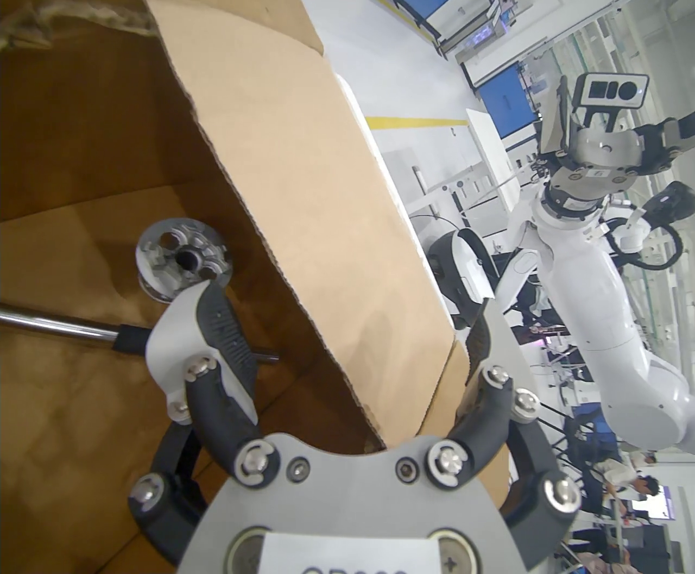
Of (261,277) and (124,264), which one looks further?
(261,277)

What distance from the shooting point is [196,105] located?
0.089 m

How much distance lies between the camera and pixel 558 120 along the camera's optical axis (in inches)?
7.71

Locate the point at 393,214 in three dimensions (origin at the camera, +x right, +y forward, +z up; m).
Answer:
(0.028, 0.180, 0.050)

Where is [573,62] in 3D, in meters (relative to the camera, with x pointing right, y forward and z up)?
(3.781, 3.963, 3.857)

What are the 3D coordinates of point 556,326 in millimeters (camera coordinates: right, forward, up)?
(1778, 2211, -349)

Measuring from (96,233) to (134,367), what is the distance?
99 mm

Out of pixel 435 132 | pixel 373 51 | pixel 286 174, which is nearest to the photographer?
pixel 286 174

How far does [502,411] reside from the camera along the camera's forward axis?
0.074m

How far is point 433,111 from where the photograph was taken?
2.909 m

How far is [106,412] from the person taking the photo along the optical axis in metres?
0.157

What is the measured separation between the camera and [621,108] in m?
0.239

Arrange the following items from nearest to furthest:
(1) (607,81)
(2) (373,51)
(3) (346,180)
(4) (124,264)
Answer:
(3) (346,180)
(4) (124,264)
(1) (607,81)
(2) (373,51)

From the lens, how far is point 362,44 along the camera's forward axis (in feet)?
6.720

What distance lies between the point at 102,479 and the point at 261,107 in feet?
0.770

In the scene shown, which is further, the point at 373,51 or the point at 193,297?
the point at 373,51

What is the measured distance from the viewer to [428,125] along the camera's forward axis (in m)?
2.690

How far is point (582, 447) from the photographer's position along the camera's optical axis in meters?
2.945

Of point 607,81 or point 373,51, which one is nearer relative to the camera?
point 607,81

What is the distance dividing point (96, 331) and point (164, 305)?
0.146 ft

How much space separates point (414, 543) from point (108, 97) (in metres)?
0.198

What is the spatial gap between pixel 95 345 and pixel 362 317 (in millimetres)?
179

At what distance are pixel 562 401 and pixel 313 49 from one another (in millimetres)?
5193
